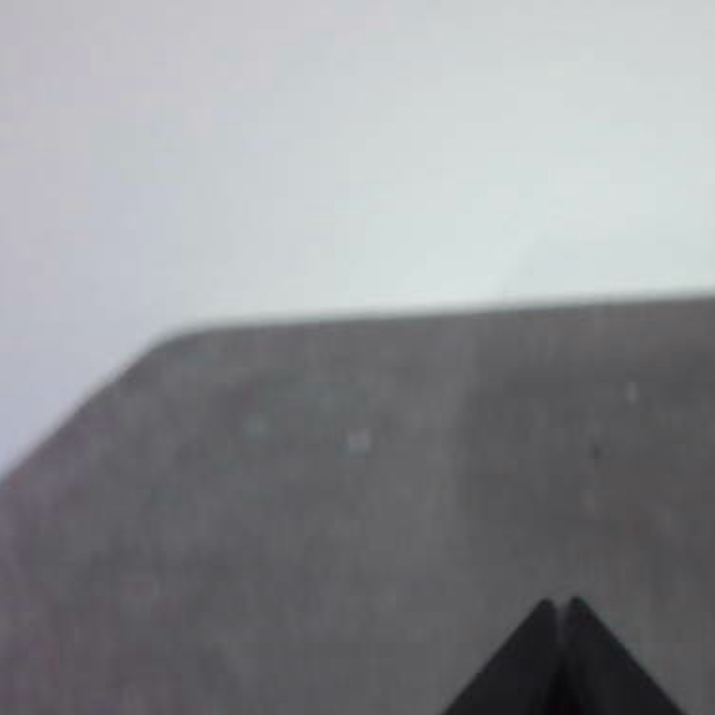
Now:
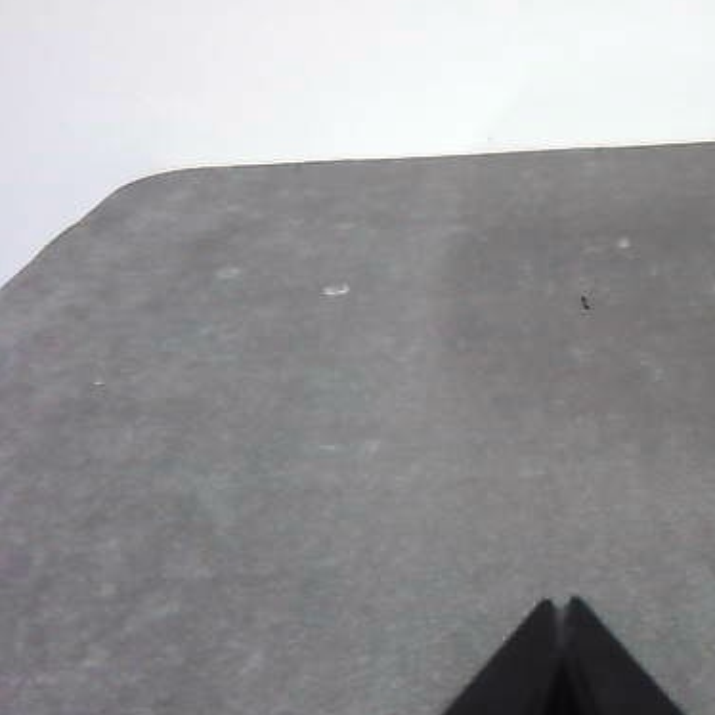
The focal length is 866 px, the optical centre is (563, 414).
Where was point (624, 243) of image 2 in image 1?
[633, 392]
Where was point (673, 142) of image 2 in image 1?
[677, 294]
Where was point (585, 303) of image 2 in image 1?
[597, 451]
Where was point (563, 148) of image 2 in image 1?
[572, 300]
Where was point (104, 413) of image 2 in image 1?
[134, 567]
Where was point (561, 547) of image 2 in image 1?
hidden
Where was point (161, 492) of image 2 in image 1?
[188, 647]
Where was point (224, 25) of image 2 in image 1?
[260, 197]
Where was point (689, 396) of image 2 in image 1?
[698, 545]
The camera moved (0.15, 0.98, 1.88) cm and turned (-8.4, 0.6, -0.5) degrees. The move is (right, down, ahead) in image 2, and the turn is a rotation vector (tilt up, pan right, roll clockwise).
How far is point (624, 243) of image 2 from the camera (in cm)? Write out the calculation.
Match in image 1: (633, 392)
Lens distortion: small
With the camera's turn undone = (633, 392) rotated by (8.4, -0.6, 0.5) degrees = (626, 264)
Parallax in y = 264 - 243 = 21 px
Pixels from centre = 264 - 414 = -150 px
Depth = (focal length · move down - pixels from centre · move ahead) / parallax = (866 · 0.98 - (-150) · 1.88) / 21 = (848.68 - (-282)) / 21 = 1130.68 / 21 = 53.8 cm
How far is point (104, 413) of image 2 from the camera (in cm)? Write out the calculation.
Match in image 1: (134, 567)
Lens distortion: small
With the camera's turn undone = (134, 567) rotated by (8.4, -0.6, 0.5) degrees = (128, 435)
Parallax in x = 128 - 104 = 24 px
Pixels from centre = 128 - 563 = -435 px
Depth = (focal length · move right - pixels from centre · move ahead) / parallax = (866 · 0.15 - (-435) · 1.88) / 24 = (129.9 - (-817.8)) / 24 = 947.7 / 24 = 39.5 cm
